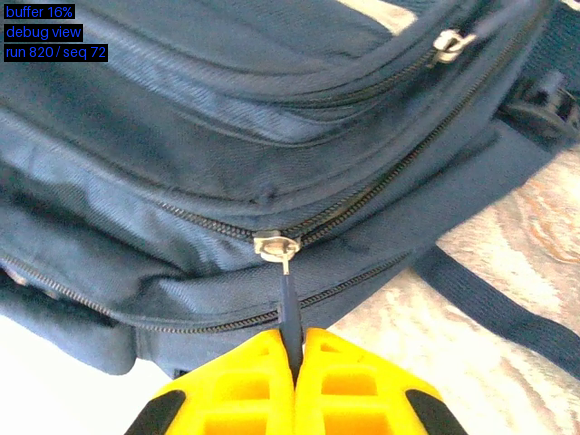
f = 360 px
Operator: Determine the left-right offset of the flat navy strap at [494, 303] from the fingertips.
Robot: 117 millimeters to the right.
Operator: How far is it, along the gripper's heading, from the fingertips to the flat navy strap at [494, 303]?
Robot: 93 millimeters.
